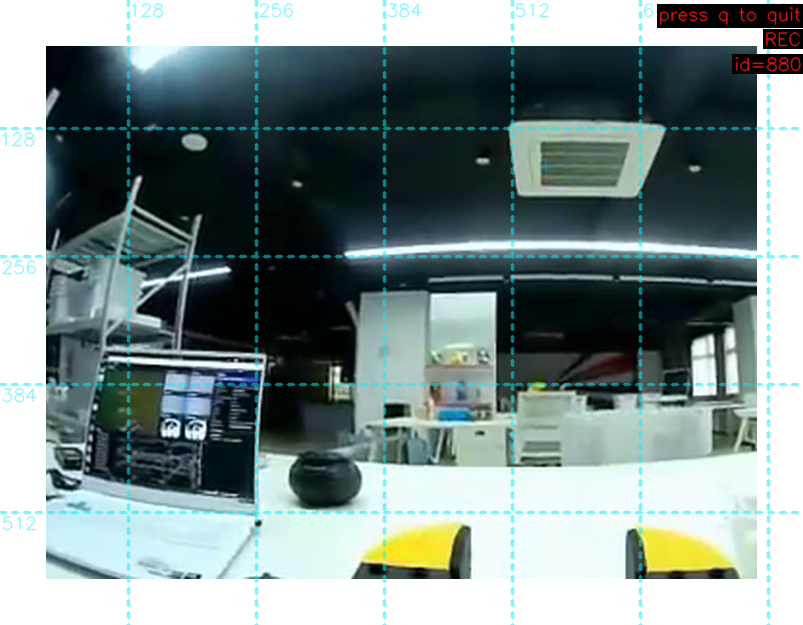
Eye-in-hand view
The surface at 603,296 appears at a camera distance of 5.1m.
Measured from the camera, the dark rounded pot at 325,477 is 0.7m away.
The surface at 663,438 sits 1.0m from the camera.
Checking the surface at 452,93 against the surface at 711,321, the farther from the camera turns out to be the surface at 711,321.
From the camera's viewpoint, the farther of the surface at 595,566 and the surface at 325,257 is the surface at 325,257.
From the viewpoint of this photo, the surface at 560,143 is 2.2m away.
